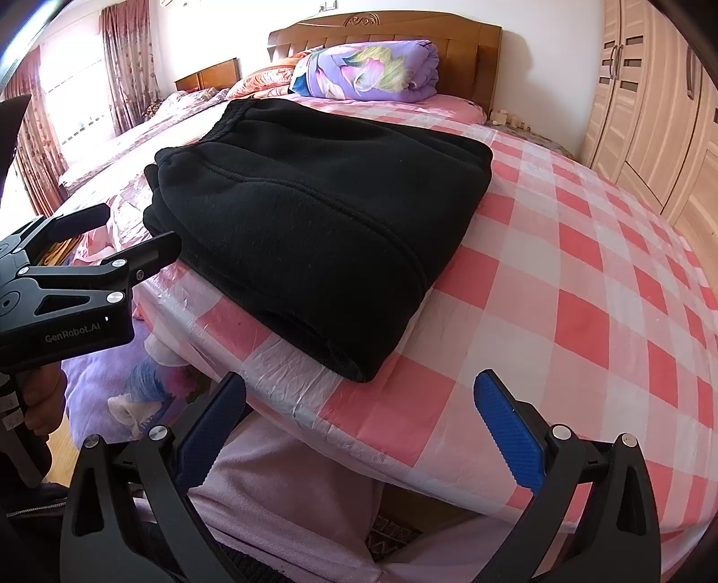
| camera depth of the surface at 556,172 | 34.1 centimetres |
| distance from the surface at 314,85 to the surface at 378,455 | 150.1 centimetres |
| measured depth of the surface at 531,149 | 39.7 centimetres |
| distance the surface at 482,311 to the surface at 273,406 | 14.8 centimetres |
